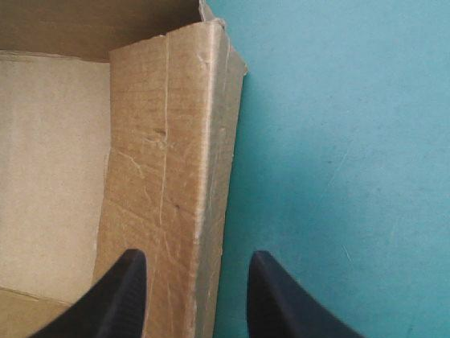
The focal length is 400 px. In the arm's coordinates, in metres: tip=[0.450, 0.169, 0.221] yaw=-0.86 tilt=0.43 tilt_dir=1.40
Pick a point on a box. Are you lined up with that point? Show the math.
Box: pixel (56, 180)
Where the gripper would land: (253, 216)
Offset right in the picture ~ -0.143 m
Offset up in the picture ~ 0.019 m
Picture right, in the arm's axes = (cos(yaw), sin(yaw)) = (cos(-0.86), sin(-0.86)) = (0.652, -0.758)
Picture up, in the arm's axes = (-sin(yaw), cos(yaw)) = (0.758, 0.652)
Move = offset right * picture right + offset up * picture up = -0.143 * (0.652, -0.758) + 0.019 * (0.758, 0.652) = (-0.079, 0.121) m
New position = tip + move = (0.450, 0.169) + (-0.079, 0.121) = (0.371, 0.290) m
Distance to move = sqrt((-0.079)**2 + 0.121**2) = 0.145 m
Lined up (within 0.02 m)? 0.145 >= 0.02, so no
